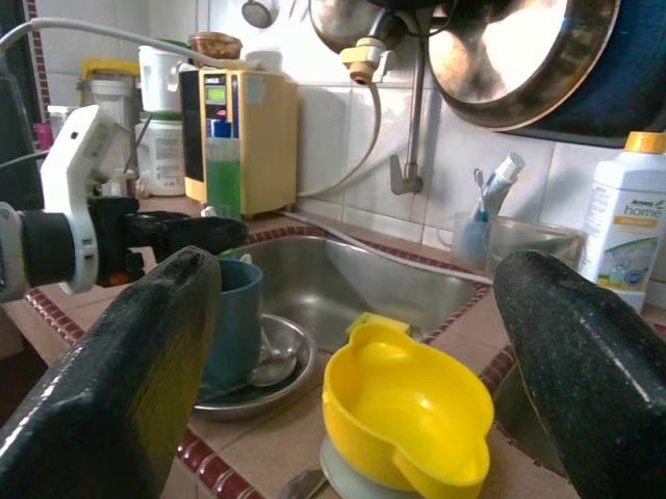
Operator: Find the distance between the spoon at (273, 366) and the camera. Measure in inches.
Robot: roughly 14.7 inches
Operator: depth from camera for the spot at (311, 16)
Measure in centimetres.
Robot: roughly 69.9 centimetres
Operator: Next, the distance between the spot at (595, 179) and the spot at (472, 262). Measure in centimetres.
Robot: roughly 20.7 centimetres
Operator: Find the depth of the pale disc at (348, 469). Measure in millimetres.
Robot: roughly 259 millimetres
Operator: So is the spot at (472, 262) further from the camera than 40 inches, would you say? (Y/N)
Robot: N
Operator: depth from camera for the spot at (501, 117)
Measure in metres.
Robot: roughly 0.608 metres
